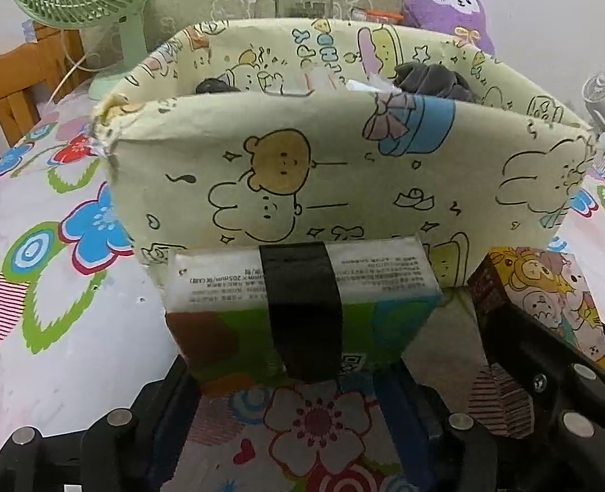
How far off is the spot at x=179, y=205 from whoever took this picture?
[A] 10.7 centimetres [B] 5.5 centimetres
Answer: [A] 10.7 centimetres
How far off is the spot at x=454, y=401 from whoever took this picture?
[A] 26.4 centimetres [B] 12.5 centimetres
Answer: [B] 12.5 centimetres
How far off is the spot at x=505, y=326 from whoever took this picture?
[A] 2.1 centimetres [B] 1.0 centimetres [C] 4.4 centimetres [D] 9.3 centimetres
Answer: [D] 9.3 centimetres
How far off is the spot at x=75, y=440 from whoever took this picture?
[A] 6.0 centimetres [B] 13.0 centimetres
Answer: [A] 6.0 centimetres
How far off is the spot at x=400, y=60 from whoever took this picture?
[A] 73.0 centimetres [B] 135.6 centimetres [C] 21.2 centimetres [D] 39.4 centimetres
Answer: [C] 21.2 centimetres
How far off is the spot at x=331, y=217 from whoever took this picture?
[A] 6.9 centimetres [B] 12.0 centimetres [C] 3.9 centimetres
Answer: [B] 12.0 centimetres
